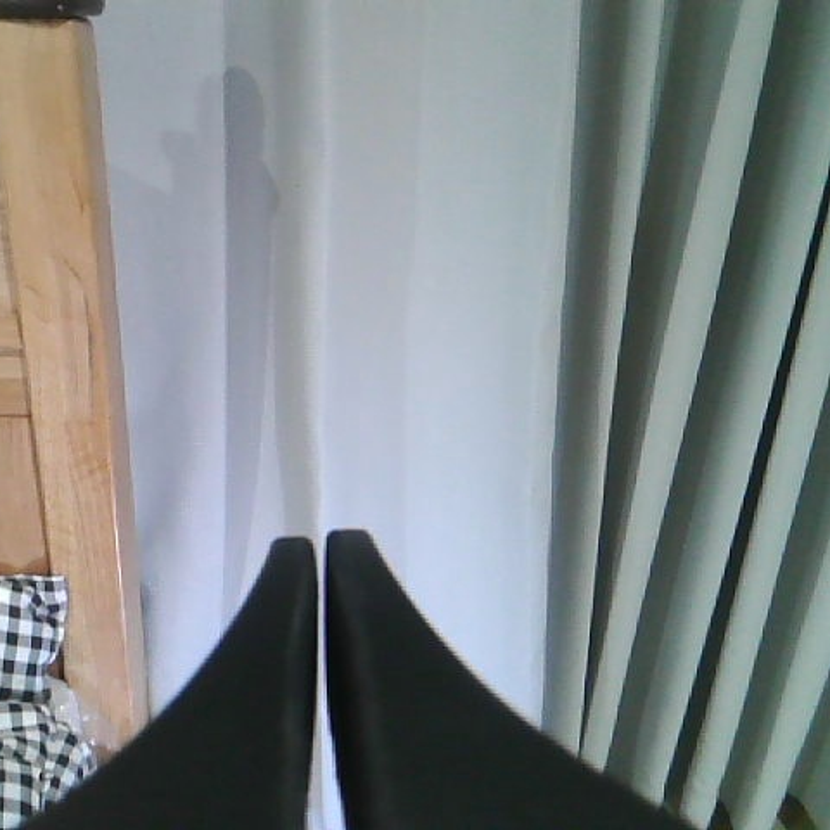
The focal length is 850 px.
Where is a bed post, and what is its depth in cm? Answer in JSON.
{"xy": [63, 346], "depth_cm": 65.4}
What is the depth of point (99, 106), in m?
0.639
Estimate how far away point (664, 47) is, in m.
0.798
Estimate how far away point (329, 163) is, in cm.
70.5
